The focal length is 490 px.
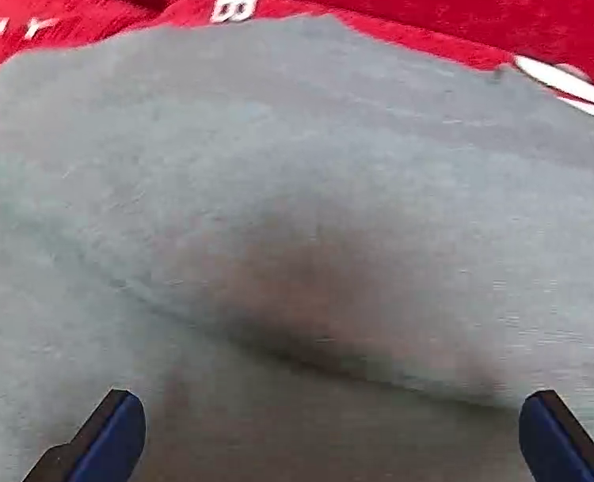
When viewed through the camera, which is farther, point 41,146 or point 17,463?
point 41,146

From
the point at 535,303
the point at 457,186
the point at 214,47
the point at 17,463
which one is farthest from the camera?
the point at 214,47

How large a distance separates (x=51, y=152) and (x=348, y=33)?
19.9 cm

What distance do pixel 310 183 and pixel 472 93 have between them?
132mm

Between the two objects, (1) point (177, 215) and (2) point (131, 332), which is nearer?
(2) point (131, 332)

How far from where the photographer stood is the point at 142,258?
0.565ft

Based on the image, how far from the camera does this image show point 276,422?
0.454 ft

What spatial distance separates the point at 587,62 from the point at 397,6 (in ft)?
0.456

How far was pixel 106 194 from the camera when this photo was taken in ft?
0.631

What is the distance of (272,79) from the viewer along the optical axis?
0.251m

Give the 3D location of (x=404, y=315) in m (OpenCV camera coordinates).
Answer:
(0.037, 0.025, 0.163)

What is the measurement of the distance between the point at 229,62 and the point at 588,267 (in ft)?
0.700

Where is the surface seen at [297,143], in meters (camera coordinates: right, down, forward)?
(0.000, -0.044, 0.218)

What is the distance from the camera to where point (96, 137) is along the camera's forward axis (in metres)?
0.217

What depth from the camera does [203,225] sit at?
0.603ft

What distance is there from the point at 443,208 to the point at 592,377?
0.092m

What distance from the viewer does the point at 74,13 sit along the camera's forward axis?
1.170 ft

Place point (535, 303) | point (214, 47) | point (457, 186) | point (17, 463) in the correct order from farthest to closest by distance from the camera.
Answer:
1. point (214, 47)
2. point (457, 186)
3. point (535, 303)
4. point (17, 463)

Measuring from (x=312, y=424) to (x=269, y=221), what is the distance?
0.080 meters

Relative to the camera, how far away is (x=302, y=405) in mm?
142

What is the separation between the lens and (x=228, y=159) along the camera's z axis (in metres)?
0.209

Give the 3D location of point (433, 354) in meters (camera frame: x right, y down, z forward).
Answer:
(0.045, 0.038, 0.154)

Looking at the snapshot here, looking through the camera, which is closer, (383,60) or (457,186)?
(457,186)
